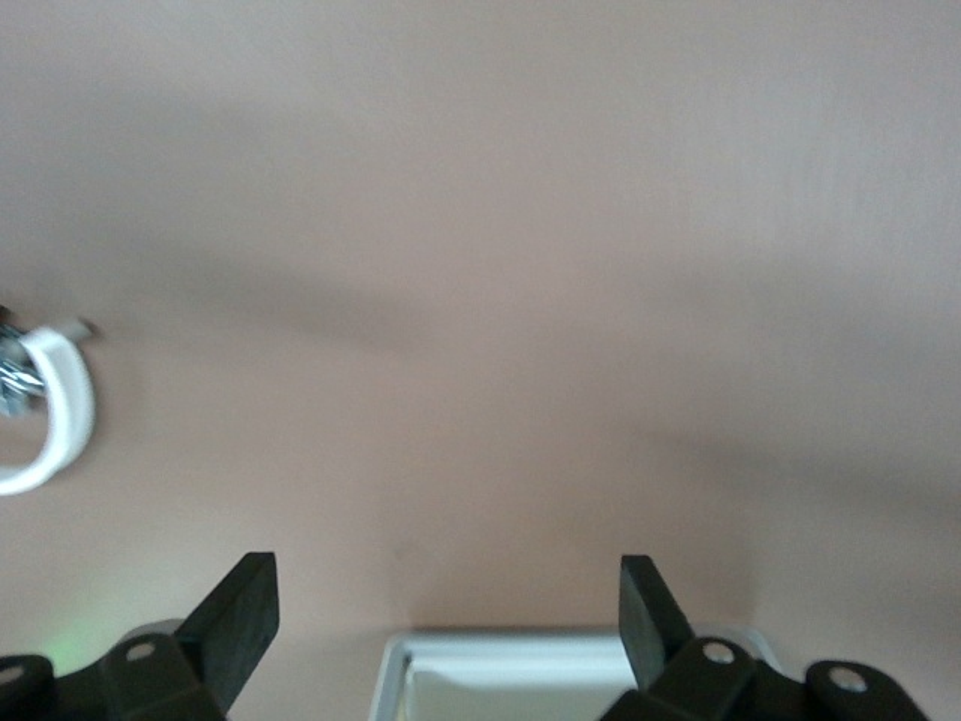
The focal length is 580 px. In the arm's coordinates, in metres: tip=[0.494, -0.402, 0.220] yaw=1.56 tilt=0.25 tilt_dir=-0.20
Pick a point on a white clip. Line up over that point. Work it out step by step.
White clip: pixel (53, 413)
Spot straight below the gripper: (485, 350)
Gap right in the picture ≈ -0.289 m
Gap up in the picture ≈ -0.037 m
Picture right, in the arm's axes = (cos(yaw), sin(yaw)) = (cos(1.56), sin(1.56)) = (0.011, 1.000)
Picture up, in the arm's axes = (-sin(yaw), cos(yaw)) = (-1.000, 0.011)
Move = gap right · picture right + gap up · picture up = -0.289 · (0.011, 1.000) + (-0.037) · (-1.000, 0.011) = (0.034, -0.289) m
Goal = tip + move = (0.494, -0.402) + (0.034, -0.289) = (0.528, -0.691) m
Length of the move = √(0.034² + (-0.289)²) = 0.291 m
Lined up already (within 0.02 m)? 0.291 ≥ 0.02, so no
